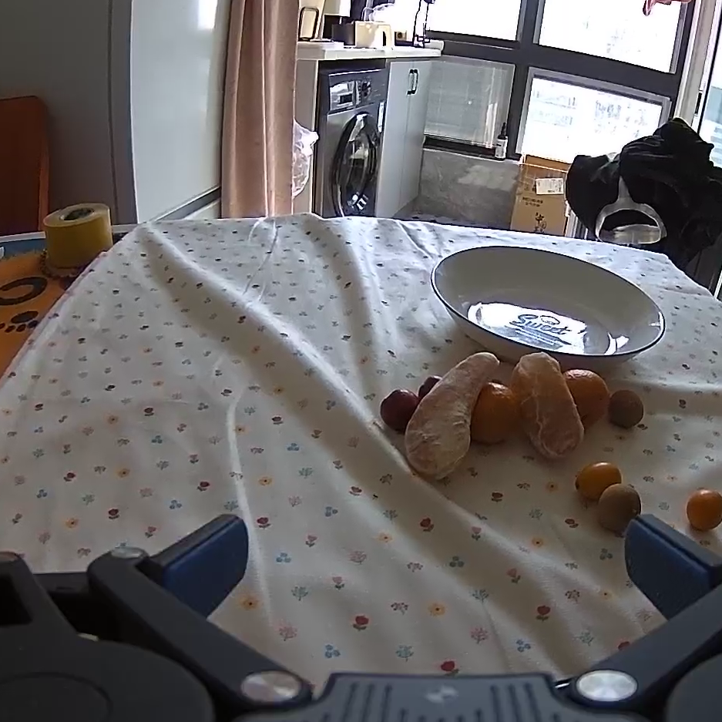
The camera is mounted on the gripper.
Question: With the camera turned upside down around its lens axis, which side of the yellow tape roll @ 75,232 would the small orange @ 495,413 be on, right or left?
(A) left
(B) right
Answer: A

Question: Would the yellow tape roll @ 75,232 have to move rightward in the image to sit directly above or below the small orange @ 495,413?
(A) yes
(B) no
Answer: A

Question: If your eyes travel down the frame, which of the yellow tape roll @ 75,232 or the small brown fruit @ 619,503 is the final one they meet?
(A) the small brown fruit
(B) the yellow tape roll
Answer: A

